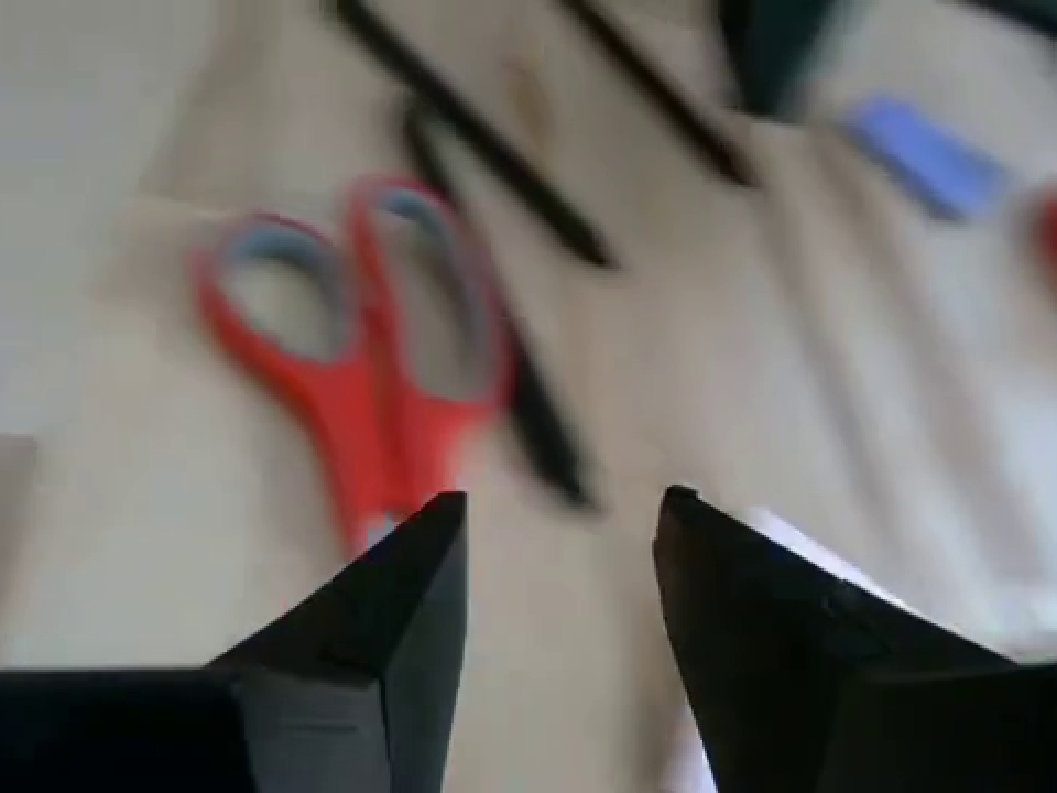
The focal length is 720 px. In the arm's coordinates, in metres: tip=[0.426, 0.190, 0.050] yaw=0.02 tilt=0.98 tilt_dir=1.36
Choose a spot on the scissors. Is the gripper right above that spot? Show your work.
Scissors: at (390, 426)
Where the gripper would land: (463, 623)
Error right in the picture ≈ -0.022 m
Error up in the picture ≈ 0.040 m
Picture right, in the arm's axes = (cos(yaw), sin(yaw)) = (cos(0.02), sin(0.02)) = (1.000, 0.020)
Picture up, in the arm's axes = (-sin(yaw), cos(yaw)) = (-0.020, 1.000)
Move = error right * picture right + error up * picture up = -0.022 * (1.000, 0.020) + 0.040 * (-0.020, 1.000) = (-0.023, 0.040) m
Goal = tip + move = (0.426, 0.190) + (-0.023, 0.040) = (0.403, 0.230) m
Length of the move = sqrt((-0.023)^2 + 0.040^2) = 0.046 m
Lined up (within 0.02 m)? 0.046 >= 0.02, so no
